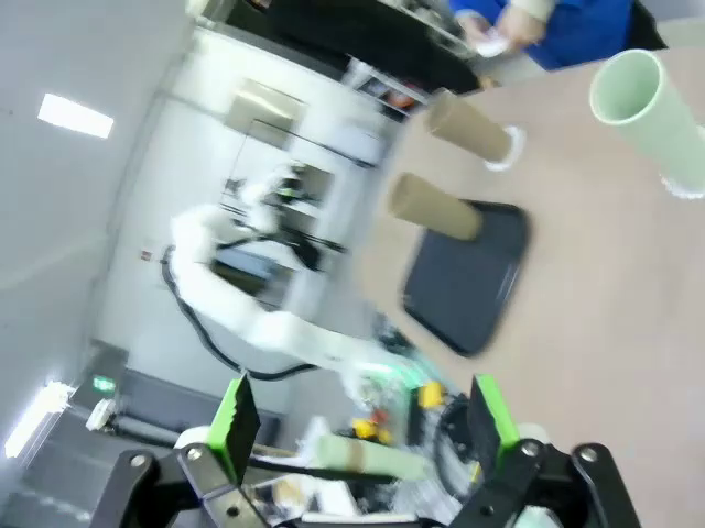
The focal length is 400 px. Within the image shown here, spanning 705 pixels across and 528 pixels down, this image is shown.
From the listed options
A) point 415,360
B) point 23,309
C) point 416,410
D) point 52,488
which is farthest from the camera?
point 52,488

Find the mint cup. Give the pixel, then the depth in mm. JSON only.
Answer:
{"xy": [649, 111], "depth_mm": 249}

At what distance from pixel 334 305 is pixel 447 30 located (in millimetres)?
2754

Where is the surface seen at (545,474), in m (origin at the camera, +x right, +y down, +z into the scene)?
(0.049, 0.051, 0.085)

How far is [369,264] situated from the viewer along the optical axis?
3.849 feet

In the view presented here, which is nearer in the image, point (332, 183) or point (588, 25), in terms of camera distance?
point (588, 25)

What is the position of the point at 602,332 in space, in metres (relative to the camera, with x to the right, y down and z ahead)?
(0.292, 0.069, 0.408)

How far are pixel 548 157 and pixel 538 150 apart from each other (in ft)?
0.113

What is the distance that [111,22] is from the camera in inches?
72.89

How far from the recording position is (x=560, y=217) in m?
0.528

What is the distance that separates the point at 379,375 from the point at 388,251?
34.9 cm

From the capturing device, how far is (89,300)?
3580 millimetres

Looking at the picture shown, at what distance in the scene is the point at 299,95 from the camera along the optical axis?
4065 millimetres

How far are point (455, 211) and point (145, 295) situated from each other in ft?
13.227

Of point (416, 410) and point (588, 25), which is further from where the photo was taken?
point (416, 410)

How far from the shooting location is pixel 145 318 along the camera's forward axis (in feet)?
12.954

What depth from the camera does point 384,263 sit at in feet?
3.522

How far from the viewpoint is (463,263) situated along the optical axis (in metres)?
0.729
